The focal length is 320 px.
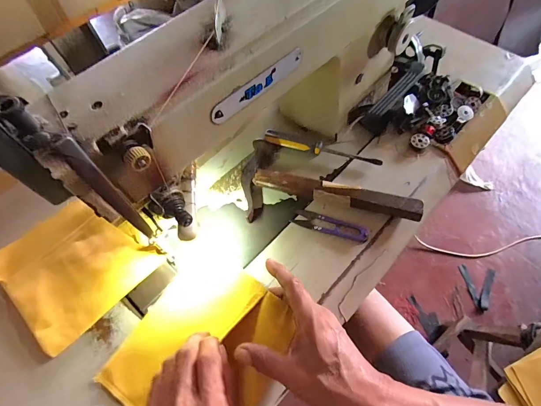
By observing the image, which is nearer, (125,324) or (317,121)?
(125,324)

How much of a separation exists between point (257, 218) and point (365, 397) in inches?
9.36

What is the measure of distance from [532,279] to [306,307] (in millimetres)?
1224

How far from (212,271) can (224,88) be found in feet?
0.719

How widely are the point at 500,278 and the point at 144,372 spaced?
4.012 feet

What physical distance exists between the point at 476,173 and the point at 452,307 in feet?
1.932

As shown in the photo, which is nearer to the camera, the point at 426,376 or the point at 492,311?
the point at 426,376

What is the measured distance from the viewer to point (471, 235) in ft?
3.774

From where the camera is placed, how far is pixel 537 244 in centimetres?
113.1

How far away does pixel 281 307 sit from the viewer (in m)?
0.313

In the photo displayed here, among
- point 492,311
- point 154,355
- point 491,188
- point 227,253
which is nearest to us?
point 154,355

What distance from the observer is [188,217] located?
0.291m

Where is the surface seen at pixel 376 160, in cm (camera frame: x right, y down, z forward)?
(15.0, -6.0, 43.5)

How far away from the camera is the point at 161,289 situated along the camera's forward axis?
1.280 ft

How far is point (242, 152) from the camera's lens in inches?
18.85

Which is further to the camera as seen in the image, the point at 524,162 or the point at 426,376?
the point at 524,162

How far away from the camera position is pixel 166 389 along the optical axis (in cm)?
26.5

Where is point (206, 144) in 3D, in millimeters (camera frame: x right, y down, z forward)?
(-55, -51, 280)

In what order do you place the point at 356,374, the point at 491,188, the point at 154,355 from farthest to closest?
the point at 491,188 > the point at 154,355 > the point at 356,374

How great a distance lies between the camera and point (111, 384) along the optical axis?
34.3 cm

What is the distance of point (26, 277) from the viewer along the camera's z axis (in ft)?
1.338

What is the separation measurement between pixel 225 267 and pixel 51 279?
8.19 inches

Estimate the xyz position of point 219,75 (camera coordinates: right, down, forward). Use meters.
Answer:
(-0.039, -0.099, 0.252)
